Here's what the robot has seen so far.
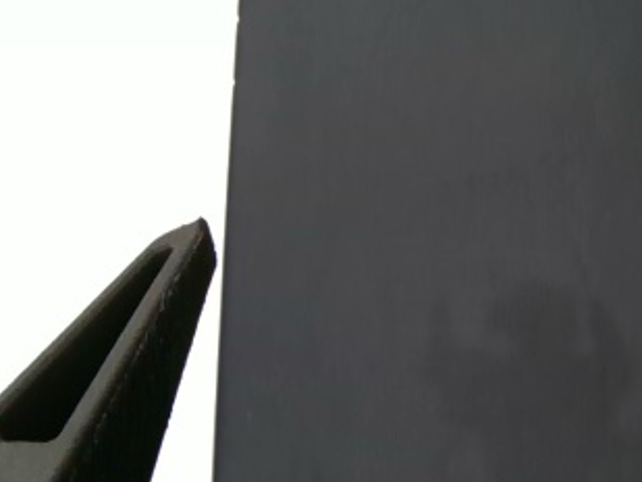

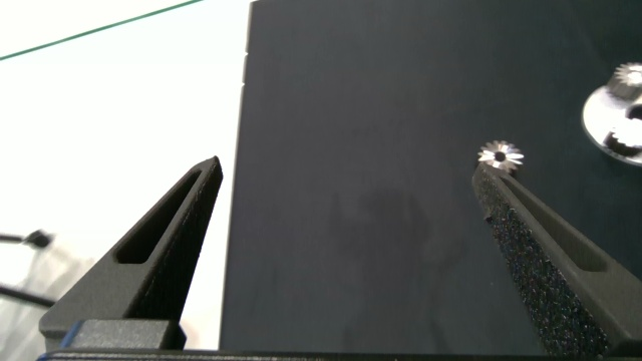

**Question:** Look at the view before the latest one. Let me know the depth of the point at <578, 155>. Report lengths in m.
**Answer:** about 0.500m

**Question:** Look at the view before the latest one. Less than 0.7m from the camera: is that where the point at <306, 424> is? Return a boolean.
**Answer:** true

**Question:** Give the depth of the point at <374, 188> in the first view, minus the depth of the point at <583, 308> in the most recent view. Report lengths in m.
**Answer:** 0.482m

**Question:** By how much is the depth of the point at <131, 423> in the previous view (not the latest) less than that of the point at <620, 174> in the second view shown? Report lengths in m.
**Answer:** 0.312m

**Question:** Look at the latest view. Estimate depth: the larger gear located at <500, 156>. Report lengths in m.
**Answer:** about 0.429m

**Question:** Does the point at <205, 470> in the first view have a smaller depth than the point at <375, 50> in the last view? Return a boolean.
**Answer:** true

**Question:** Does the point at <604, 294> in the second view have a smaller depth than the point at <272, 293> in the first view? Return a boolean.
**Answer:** true

